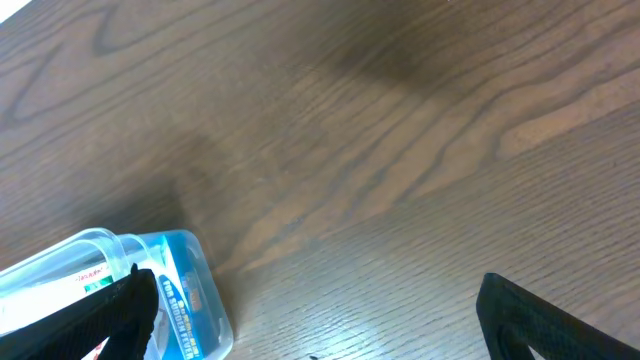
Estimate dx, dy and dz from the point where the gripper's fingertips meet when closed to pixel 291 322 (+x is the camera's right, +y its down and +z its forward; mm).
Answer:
(-21, 82, 168)

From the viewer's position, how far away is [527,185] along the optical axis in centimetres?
22.5

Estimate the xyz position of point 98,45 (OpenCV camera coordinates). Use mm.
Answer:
(-215, -131, 316)

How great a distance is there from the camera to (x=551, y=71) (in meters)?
0.223

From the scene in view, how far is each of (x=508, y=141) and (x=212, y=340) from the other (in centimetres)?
26.6

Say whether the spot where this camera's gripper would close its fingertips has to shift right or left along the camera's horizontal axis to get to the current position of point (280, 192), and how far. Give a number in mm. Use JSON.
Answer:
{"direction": "left", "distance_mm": 30}

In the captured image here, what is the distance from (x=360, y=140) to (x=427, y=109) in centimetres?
5.5

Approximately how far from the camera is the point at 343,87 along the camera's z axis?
0.845 feet

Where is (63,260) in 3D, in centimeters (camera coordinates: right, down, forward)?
(-17.2, 5.5, 21.7)

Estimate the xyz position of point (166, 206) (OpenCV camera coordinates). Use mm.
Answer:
(-136, 25, 293)

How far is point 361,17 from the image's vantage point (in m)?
0.256

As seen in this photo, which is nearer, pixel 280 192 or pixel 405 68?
pixel 405 68

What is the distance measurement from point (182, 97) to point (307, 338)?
0.767 feet

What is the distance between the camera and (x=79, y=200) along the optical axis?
1.037 ft

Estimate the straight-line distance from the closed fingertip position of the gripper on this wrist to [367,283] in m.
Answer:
0.166

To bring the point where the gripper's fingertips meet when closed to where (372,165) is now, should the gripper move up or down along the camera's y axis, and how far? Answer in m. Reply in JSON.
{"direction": "up", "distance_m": 0.045}

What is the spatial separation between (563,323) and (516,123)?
0.198 meters

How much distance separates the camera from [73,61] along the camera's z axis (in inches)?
12.70

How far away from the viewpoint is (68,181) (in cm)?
32.0

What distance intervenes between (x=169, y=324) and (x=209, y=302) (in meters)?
0.033

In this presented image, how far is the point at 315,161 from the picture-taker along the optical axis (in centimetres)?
26.1

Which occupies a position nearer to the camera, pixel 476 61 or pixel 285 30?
pixel 476 61

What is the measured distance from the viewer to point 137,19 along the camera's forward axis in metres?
0.306

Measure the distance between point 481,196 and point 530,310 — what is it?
17.4cm

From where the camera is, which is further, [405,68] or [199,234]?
[199,234]
